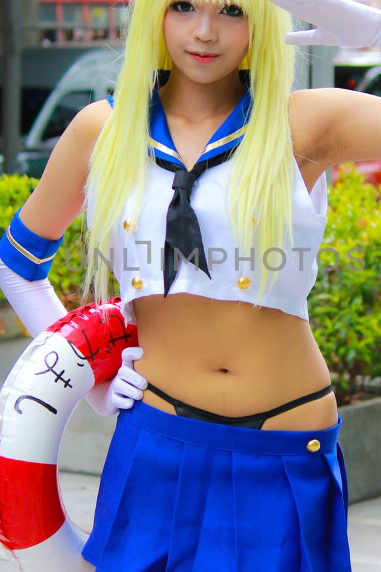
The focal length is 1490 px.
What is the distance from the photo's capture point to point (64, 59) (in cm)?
1438

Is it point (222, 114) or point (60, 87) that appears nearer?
point (222, 114)

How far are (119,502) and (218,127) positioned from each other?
0.78 m

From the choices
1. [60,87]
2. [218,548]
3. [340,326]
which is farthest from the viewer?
[60,87]

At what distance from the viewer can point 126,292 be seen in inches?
118

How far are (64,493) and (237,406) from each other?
3.71 metres

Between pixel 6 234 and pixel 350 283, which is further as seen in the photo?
pixel 350 283

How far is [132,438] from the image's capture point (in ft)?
9.83

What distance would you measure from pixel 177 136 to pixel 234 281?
34 cm

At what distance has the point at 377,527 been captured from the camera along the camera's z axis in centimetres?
606

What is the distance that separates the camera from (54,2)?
35.6m

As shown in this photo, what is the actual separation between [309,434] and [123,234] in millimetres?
544

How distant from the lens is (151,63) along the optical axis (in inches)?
119

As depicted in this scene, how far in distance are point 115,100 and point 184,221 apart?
1.12 feet

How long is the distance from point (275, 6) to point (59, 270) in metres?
3.73

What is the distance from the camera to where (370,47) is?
3025 mm

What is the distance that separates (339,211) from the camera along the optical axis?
6.47 meters

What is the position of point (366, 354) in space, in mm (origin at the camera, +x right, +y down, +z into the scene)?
(712, 276, 6024)

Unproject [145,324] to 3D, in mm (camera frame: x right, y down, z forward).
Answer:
(-91, 79, 3037)

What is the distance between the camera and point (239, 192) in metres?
2.86

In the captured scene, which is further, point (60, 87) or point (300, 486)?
point (60, 87)

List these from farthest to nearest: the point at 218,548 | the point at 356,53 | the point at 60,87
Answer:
1. the point at 356,53
2. the point at 60,87
3. the point at 218,548

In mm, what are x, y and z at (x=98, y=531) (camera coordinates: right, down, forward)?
(-188, 501, 3047)
